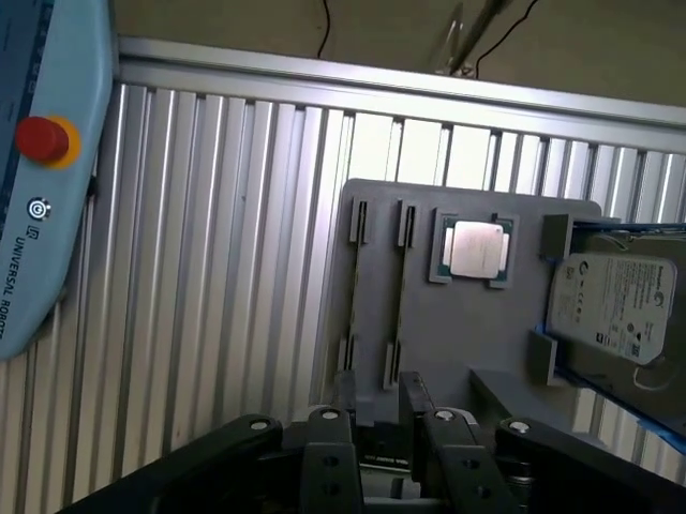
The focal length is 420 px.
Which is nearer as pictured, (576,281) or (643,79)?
(576,281)

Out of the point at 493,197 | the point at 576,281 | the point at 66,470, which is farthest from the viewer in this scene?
the point at 66,470

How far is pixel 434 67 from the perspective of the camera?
1147mm

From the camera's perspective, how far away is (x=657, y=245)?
226 millimetres

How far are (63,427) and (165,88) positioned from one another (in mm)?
295

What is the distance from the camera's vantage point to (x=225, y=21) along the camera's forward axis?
114.6 centimetres

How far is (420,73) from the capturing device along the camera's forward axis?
333mm

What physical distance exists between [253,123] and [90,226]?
15.8 cm

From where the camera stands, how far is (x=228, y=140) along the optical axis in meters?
0.338

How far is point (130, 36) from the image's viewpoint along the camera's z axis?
0.330m

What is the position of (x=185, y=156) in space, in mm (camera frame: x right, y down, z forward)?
(-126, -85, 339)

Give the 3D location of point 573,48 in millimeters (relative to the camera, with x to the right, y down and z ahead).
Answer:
(647, -595, 1163)

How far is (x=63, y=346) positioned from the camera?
1.140ft

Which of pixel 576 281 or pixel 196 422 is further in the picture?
pixel 196 422

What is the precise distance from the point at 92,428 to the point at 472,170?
380mm

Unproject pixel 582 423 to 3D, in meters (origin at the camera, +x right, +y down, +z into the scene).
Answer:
(0.203, 0.136, 0.352)

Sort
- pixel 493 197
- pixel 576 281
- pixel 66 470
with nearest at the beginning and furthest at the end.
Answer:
pixel 576 281, pixel 493 197, pixel 66 470

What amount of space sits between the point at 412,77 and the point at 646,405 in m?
0.271

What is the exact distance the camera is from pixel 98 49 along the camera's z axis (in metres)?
0.290

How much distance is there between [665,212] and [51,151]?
1.528 ft

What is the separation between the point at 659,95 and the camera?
3.842 ft

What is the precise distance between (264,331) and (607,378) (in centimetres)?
24.5
